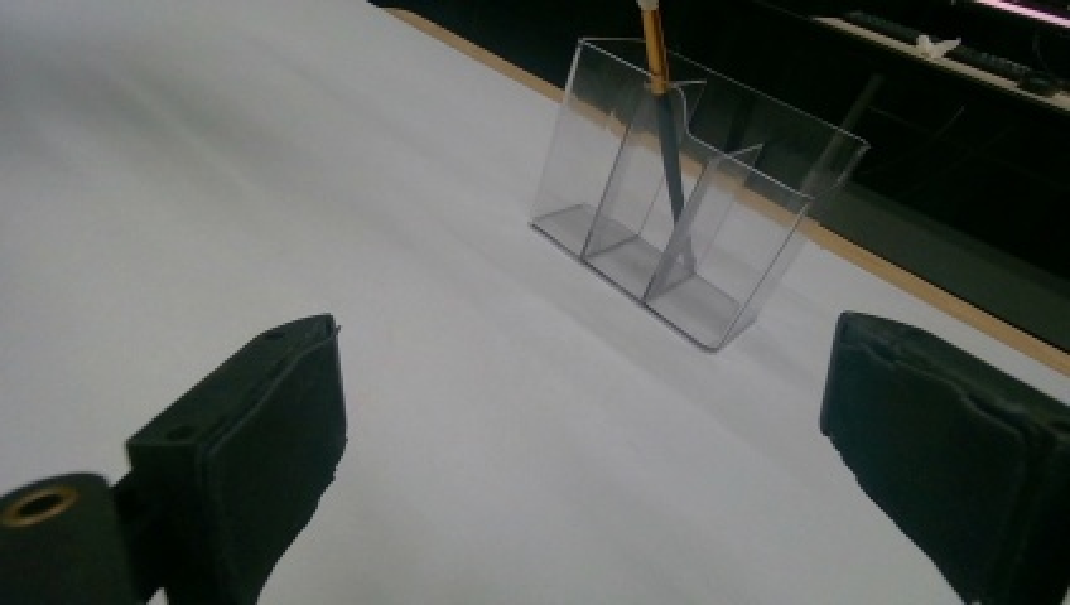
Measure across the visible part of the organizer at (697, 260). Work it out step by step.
Actual span: about 11.6 cm
Edge pixels: (603, 276), (733, 81)
Span in the image = sqrt((733 - 603)^2 + (276 - 81)^2) = 234 px
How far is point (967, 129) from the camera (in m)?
1.36
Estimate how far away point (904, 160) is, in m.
1.45
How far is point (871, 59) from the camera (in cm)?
103.4
